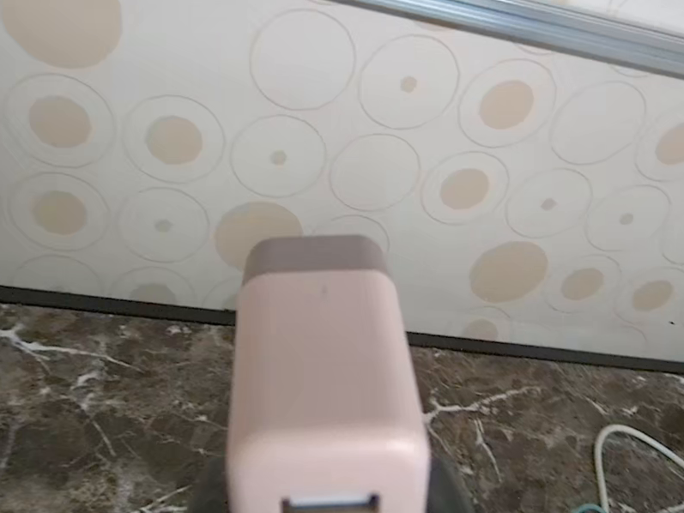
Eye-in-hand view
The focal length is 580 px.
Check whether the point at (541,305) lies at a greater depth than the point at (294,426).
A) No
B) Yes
B)
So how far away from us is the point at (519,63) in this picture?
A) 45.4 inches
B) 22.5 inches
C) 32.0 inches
B)
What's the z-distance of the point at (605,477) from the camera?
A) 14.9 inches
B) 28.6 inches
B)
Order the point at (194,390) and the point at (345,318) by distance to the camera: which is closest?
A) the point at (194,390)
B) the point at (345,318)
B)
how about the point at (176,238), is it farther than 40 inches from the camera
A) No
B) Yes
A)
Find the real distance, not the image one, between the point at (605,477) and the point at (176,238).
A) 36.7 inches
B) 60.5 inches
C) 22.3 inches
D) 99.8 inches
C)
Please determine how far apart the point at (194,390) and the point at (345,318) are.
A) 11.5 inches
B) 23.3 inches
B)
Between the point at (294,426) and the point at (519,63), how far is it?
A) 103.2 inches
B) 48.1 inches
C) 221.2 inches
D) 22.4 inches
D)
